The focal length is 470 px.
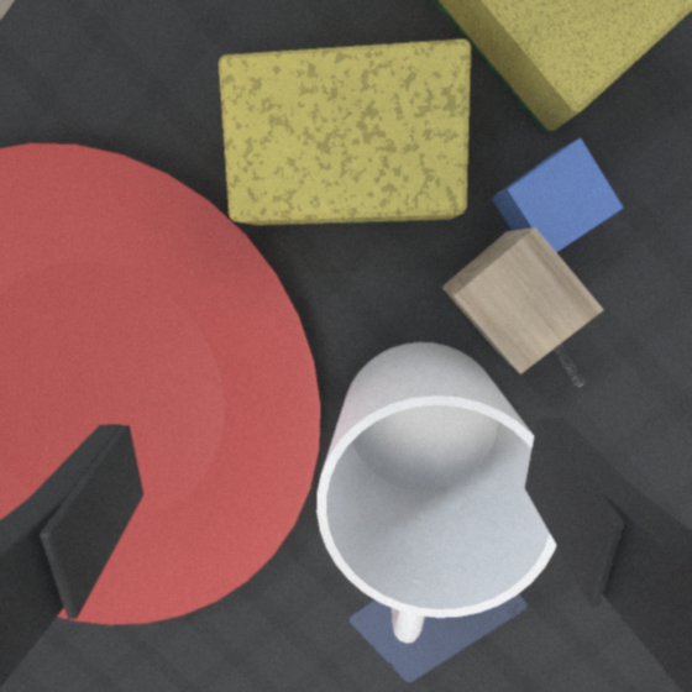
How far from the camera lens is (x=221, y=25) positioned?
216mm

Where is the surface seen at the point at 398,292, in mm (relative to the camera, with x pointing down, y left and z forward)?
(-26, -26, 232)

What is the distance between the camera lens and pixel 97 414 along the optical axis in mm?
257

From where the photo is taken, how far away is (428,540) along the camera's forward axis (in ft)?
0.671

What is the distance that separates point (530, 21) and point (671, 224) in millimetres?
111

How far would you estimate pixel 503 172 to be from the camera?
8.54 inches

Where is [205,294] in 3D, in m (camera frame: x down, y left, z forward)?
(-0.025, 0.069, 0.233)

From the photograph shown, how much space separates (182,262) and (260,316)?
0.047 m

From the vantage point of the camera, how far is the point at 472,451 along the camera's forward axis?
9.48 inches

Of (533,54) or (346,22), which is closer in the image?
(533,54)

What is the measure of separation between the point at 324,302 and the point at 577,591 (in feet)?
0.675

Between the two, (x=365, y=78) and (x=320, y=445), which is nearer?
(x=365, y=78)

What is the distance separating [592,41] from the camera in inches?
6.66

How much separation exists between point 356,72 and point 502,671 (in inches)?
12.35

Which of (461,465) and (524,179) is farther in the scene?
(461,465)

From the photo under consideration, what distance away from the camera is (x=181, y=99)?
22.4 cm

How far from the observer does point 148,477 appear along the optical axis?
262 millimetres
